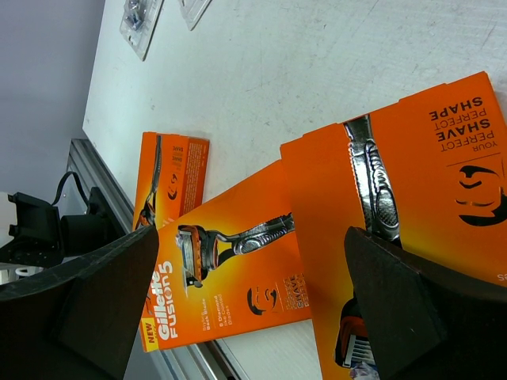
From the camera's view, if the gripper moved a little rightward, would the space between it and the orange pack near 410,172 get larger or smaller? smaller
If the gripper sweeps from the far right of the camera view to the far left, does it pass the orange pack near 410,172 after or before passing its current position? before
